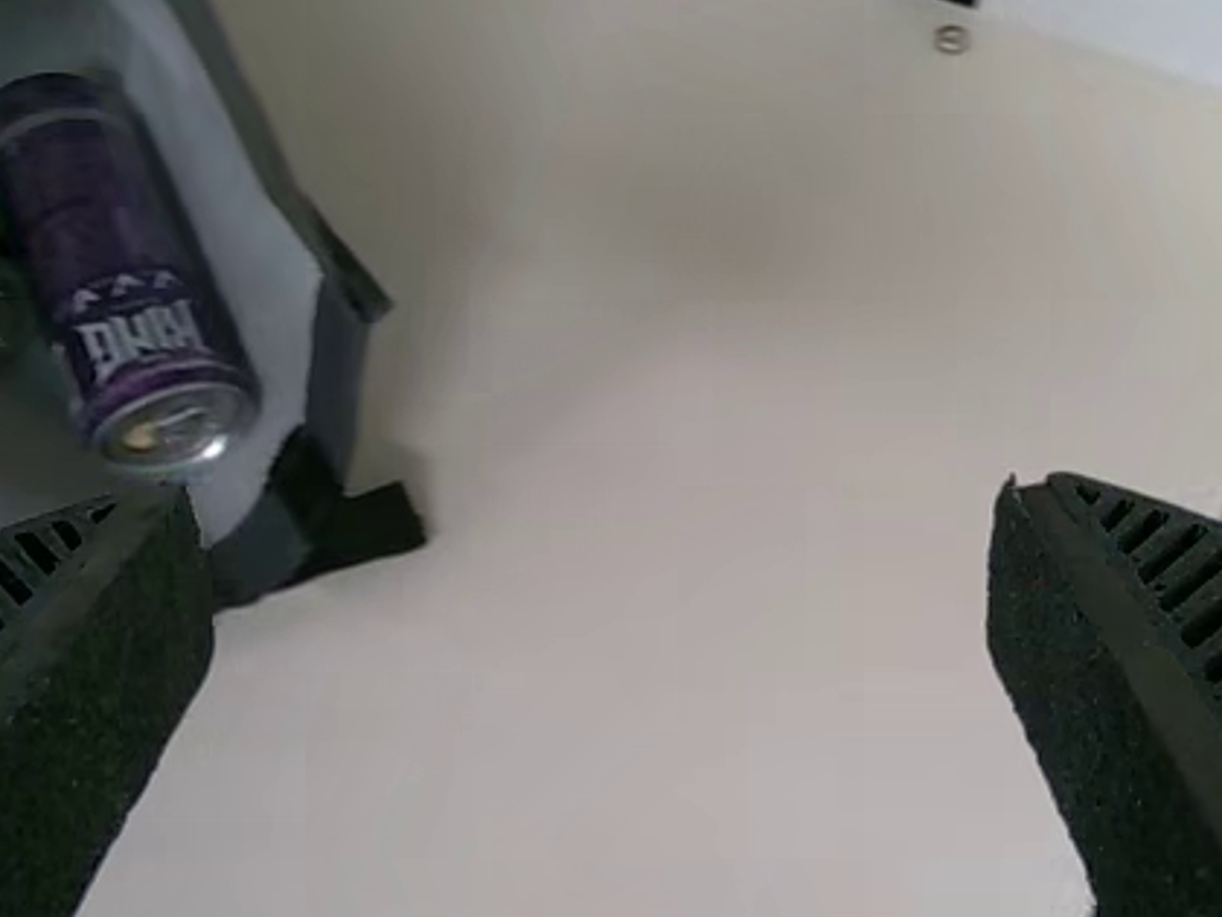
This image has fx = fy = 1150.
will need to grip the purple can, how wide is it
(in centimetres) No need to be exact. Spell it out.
six centimetres

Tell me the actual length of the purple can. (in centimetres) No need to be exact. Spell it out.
seventeen centimetres

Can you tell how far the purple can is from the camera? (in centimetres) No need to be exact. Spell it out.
forty centimetres

